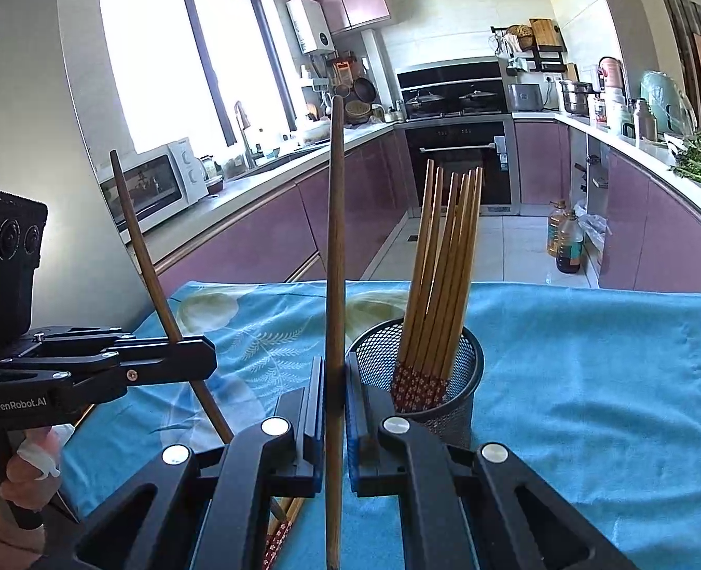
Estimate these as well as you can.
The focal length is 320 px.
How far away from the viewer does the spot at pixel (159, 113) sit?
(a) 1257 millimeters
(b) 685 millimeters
a
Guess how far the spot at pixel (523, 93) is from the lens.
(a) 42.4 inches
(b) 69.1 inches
b
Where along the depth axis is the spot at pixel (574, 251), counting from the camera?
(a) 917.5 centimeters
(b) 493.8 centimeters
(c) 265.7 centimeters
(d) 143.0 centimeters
d
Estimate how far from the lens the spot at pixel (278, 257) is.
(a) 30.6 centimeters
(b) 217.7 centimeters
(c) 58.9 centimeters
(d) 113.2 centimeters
d
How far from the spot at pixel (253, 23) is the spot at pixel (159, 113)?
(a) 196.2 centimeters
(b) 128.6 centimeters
b
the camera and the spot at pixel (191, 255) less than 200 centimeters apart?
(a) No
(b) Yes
b
